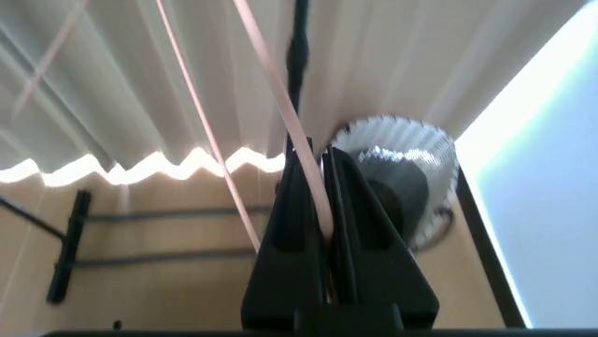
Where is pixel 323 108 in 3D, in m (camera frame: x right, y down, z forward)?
(0.088, -0.206, 1.031)

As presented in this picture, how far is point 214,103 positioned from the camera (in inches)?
40.25

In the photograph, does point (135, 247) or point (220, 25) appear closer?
point (220, 25)

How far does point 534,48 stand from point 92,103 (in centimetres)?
125.5

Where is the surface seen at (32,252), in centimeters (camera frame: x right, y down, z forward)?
(-90.7, 28.3, 103.0)

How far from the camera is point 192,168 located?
1226 millimetres

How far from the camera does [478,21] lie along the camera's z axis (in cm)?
79.3

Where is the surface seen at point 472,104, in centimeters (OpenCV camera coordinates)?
(58.2, -21.6, 101.0)

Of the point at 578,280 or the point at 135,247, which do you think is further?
the point at 135,247

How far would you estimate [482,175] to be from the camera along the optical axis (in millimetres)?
1084

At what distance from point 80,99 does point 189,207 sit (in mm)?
494

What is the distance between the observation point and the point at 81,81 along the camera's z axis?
823mm

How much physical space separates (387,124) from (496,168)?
44.6 centimetres

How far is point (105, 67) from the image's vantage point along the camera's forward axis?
2.674ft

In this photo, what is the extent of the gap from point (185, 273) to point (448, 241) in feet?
3.22

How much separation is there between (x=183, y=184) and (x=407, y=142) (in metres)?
0.84

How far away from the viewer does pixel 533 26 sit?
77.1 cm

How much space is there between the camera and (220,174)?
4.028 feet

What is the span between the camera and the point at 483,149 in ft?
3.48

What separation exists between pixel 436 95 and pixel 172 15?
837mm
